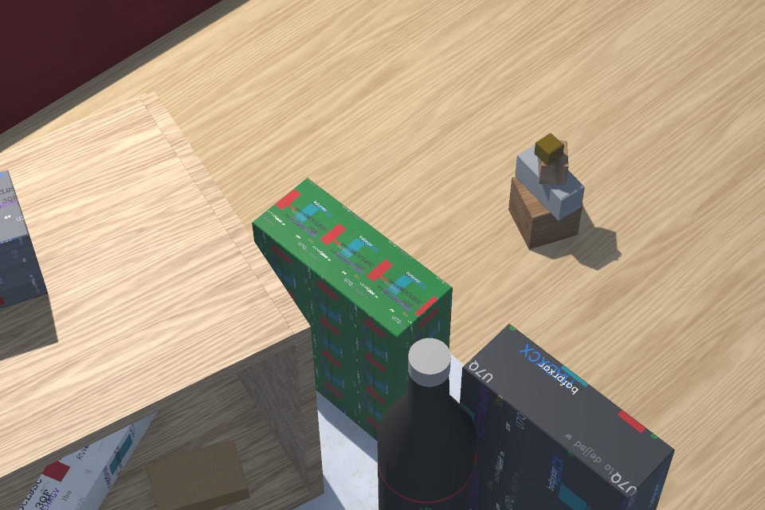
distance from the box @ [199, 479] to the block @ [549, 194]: 0.42 metres.
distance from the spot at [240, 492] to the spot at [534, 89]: 0.56 metres.
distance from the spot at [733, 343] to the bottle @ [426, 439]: 0.43 metres.
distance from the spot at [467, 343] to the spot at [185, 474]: 0.30 metres.
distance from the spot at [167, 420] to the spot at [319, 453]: 0.17 metres.
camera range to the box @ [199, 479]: 1.31 metres.
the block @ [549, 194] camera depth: 1.43 metres.
